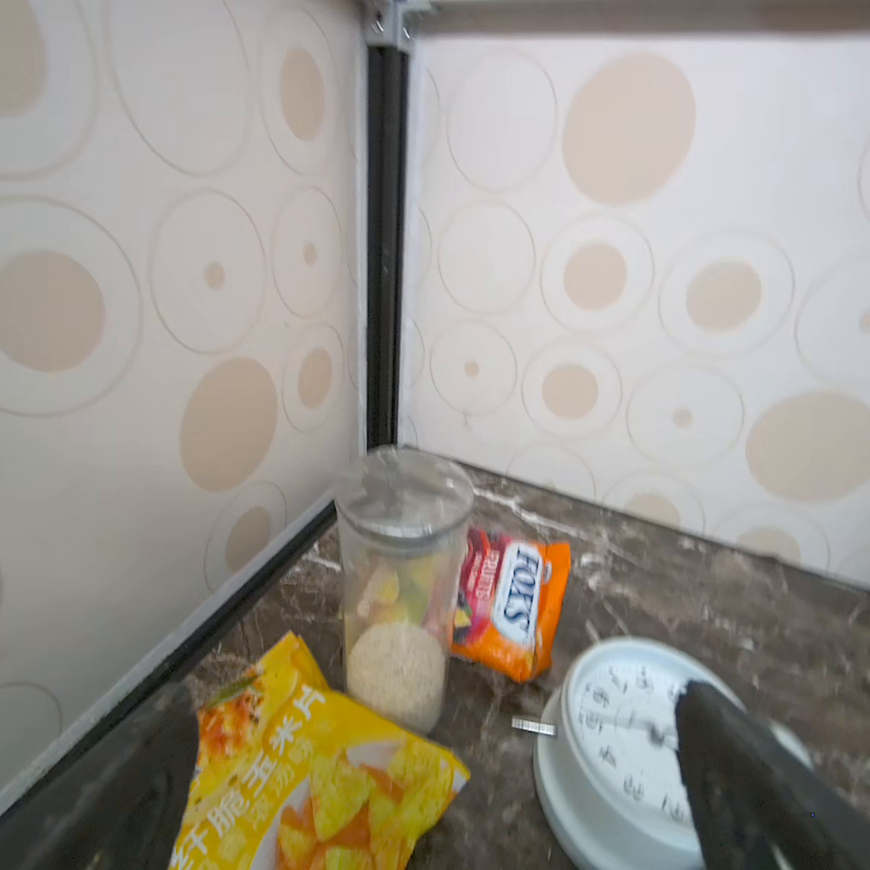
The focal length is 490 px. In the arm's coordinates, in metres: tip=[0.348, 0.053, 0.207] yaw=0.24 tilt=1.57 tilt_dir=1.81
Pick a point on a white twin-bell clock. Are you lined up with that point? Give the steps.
White twin-bell clock: pixel (620, 738)
Where the gripper would land if lowered straight down: below the picture
Offset right in the picture ≈ 0.116 m
Offset up in the picture ≈ 0.099 m
Picture right, in the arm's axes = (cos(yaw), sin(yaw)) = (cos(0.24), sin(0.24)) = (0.971, 0.238)
Picture up, in the arm's axes = (-sin(yaw), cos(yaw)) = (-0.238, 0.971)
Move = offset right × picture right + offset up × picture up = 0.116 × (0.971, 0.238) + 0.099 × (-0.238, 0.971) = (0.089, 0.124) m
New position = tip + move = (0.348, 0.053) + (0.089, 0.124) = (0.437, 0.177) m
Distance to move = √(0.089² + 0.124²) = 0.153 m
Lined up (within 0.02 m)? 0.153 ≥ 0.02, so no
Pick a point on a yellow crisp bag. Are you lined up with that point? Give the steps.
Yellow crisp bag: pixel (319, 784)
Where the gripper would land if lowered straight down: below the picture
Offset right in the picture ≈ -0.038 m
Offset up in the picture ≈ 0.073 m
Picture right, in the arm's axes = (cos(yaw), sin(yaw)) = (cos(0.24), sin(0.24)) = (0.971, 0.238)
Picture up, in the arm's axes = (-sin(yaw), cos(yaw)) = (-0.238, 0.971)
Move = offset right × picture right + offset up × picture up = -0.038 × (0.971, 0.238) + 0.073 × (-0.238, 0.971) = (-0.054, 0.062) m
New position = tip + move = (0.348, 0.053) + (-0.054, 0.062) = (0.294, 0.115) m
Distance to move = √((-0.054)² + 0.062²) = 0.082 m
Lined up (within 0.02 m)? 0.082 ≥ 0.02, so no
